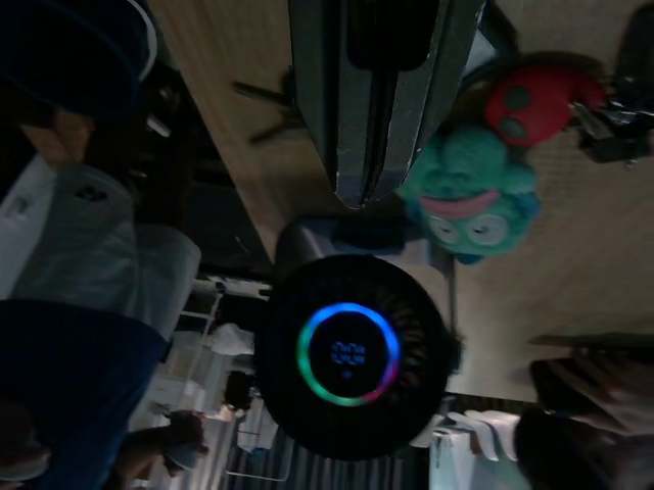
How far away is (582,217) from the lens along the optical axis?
294mm

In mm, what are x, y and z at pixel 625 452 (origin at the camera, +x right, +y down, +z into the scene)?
(457, 314, 645)

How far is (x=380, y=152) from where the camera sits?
3.30 inches

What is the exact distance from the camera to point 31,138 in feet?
3.671

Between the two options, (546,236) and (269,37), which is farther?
(546,236)

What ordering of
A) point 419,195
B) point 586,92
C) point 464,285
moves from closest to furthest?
point 586,92 < point 419,195 < point 464,285

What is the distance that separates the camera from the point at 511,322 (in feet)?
1.695

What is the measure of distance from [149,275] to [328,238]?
680 millimetres

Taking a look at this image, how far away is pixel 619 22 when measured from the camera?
6.53 inches

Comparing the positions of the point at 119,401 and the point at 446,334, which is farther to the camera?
the point at 119,401

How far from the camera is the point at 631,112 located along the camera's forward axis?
0.196 meters

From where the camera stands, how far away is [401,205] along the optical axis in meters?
0.305

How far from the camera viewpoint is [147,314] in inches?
33.64

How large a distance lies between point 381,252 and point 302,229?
0.065 metres

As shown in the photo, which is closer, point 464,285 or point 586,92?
point 586,92

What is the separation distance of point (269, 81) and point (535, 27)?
0.412 feet

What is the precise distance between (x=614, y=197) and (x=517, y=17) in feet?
0.525

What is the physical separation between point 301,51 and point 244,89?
17.0cm

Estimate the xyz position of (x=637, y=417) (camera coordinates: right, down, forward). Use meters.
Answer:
(0.364, 0.199, 0.495)

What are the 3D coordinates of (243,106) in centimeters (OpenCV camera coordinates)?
(-4.9, -8.2, 23.5)

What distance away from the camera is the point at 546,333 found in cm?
53.8

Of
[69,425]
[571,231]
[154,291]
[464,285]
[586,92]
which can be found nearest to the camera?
[586,92]

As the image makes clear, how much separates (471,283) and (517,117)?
0.256 m
